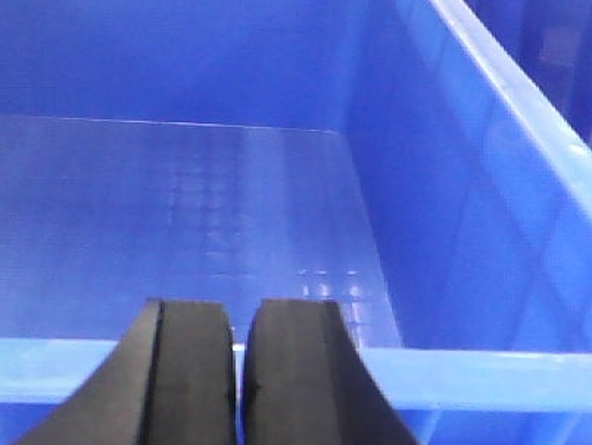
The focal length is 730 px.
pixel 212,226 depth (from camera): 0.444 m
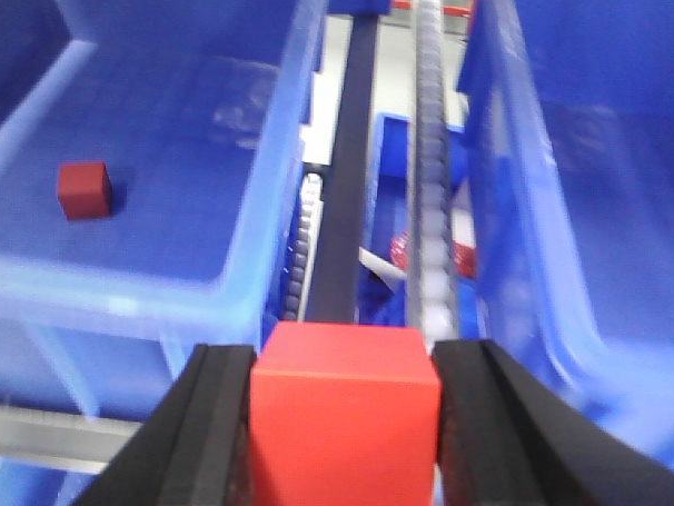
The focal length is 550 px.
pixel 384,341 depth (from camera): 0.114 m
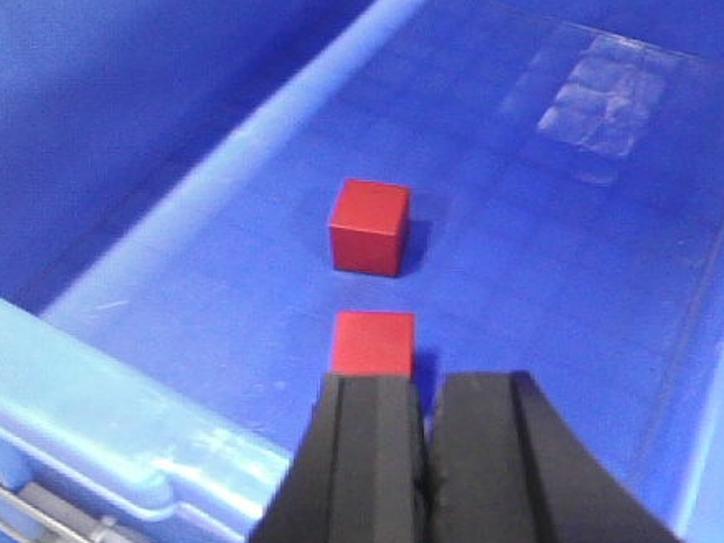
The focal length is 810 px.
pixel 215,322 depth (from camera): 0.420 m
